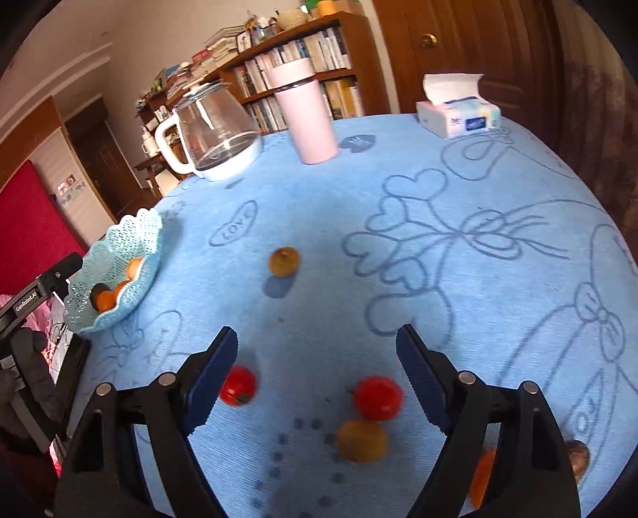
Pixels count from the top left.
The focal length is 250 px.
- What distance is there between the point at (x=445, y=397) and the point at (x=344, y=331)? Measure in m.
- About 0.101 m apart.
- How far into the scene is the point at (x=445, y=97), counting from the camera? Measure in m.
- I'd say 0.287 m.
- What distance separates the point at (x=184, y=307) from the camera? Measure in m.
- Around 0.221 m.
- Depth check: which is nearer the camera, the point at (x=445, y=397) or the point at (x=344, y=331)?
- That's the point at (x=445, y=397).
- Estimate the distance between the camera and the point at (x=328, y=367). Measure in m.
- I'd estimate 0.146 m.
